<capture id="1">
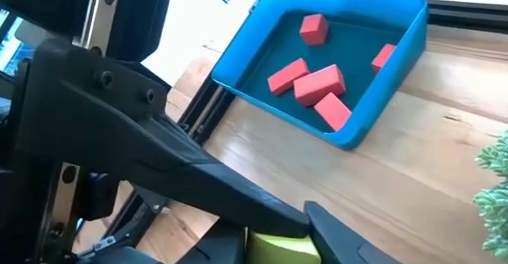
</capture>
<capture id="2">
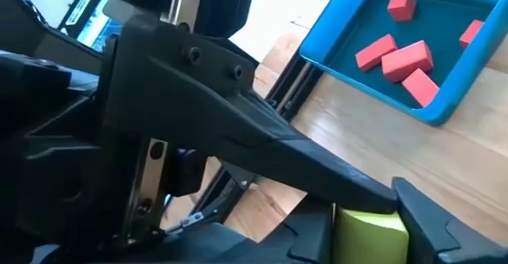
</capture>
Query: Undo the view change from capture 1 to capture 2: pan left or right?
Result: right
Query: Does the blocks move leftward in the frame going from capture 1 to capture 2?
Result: no
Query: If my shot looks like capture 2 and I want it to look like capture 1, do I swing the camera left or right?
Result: right
